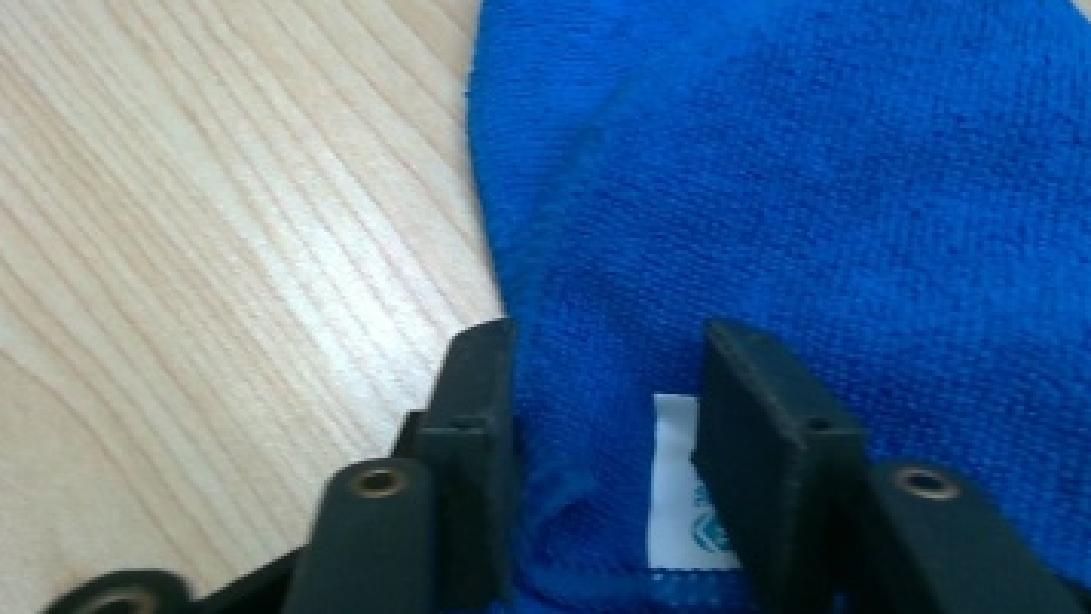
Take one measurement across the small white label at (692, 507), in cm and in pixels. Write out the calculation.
True size ≈ 2.5 cm
Edges: (692, 398), (692, 569)
Size in pixels = 569 − 398 = 171 px
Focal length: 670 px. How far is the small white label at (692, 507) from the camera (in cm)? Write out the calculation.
Depth = focal length × true size ÷ size in pixels = 670 × 2.5 ÷ 171 = 9.8 cm
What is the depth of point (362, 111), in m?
0.14
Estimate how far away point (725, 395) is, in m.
0.09
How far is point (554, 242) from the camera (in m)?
0.11
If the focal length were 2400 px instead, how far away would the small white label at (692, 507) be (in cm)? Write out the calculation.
Depth = focal length × true size ÷ size in pixels = 2400 × 2.5 ÷ 171 = 35.1 cm
